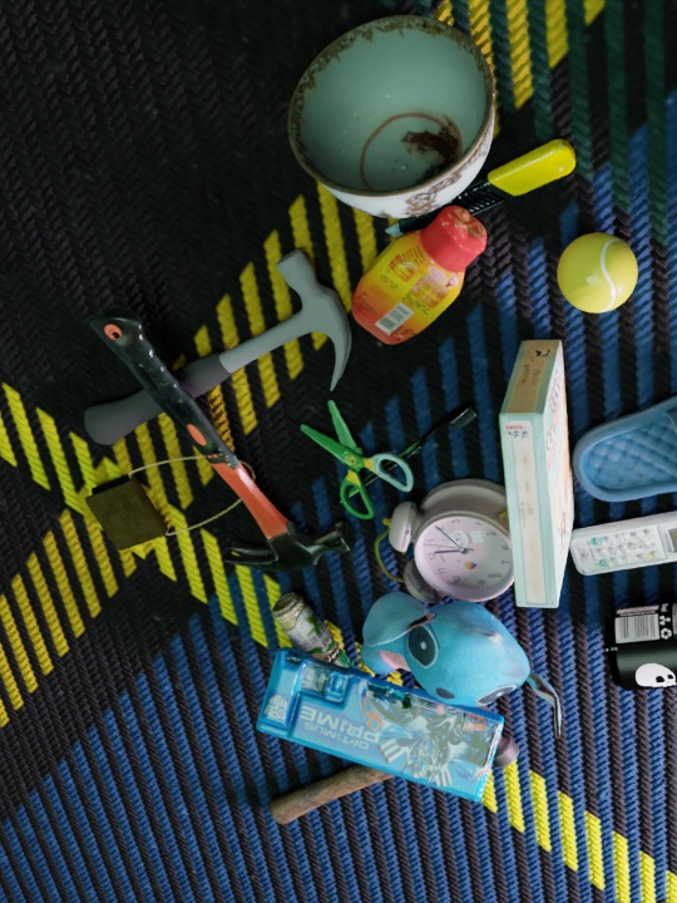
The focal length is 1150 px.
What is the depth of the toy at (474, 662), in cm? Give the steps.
Opposite edges: (360, 649), (561, 704)
True size ≈ 20.6 cm
Size in pixels = √((561 - 360)² + (704 - 649)²) = 208 px
Distance from the camera = focal length · true size / size in pixels = 1150 · 20.6 / 208 = 113.9 cm
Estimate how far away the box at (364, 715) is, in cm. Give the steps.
Opposite edges: (266, 689), (494, 760)
True size ≈ 25.5 cm
Size in pixels = √((494 - 266)² + (760 - 689)²) = 239 px
Distance from the camera = focal length · true size / size in pixels = 1150 · 25.5 / 239 = 122.7 cm
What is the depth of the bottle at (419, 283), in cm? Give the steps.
Opposite edges: (471, 213), (370, 333)
True size ≈ 13.4 cm
Size in pixels = √((471 - 370)² + (333 - 213)²) = 157 px
Distance from the camera = focal length · true size / size in pixels = 1150 · 13.4 / 157 = 98.2 cm
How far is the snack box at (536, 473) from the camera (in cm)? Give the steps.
Opposite edges: (527, 340), (548, 608)
True size ≈ 23.7 cm
Size in pixels = √((548 - 527)² + (608 - 340)²) = 269 px
Distance from the camera = focal length · true size / size in pixels = 1150 · 23.7 / 269 = 101.3 cm
